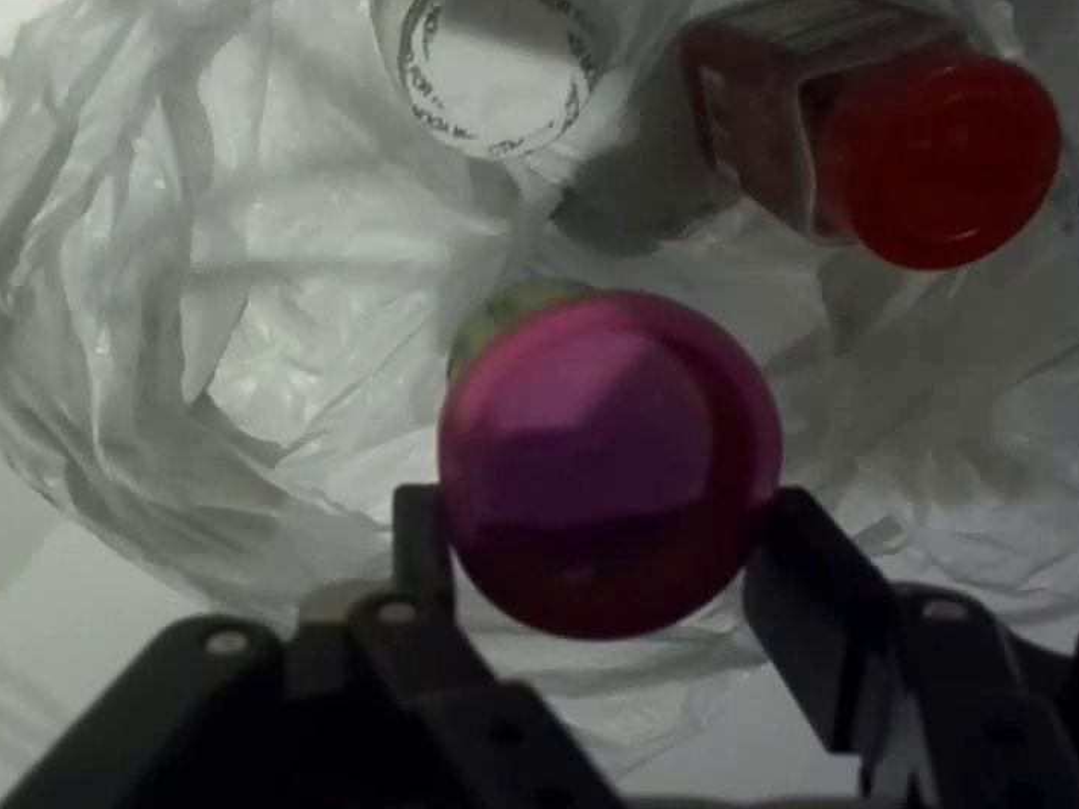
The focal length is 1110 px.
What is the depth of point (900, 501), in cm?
32.0
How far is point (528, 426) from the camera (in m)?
0.167
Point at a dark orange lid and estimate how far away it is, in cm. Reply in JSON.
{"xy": [939, 142], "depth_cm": 21.9}
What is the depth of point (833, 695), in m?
0.136
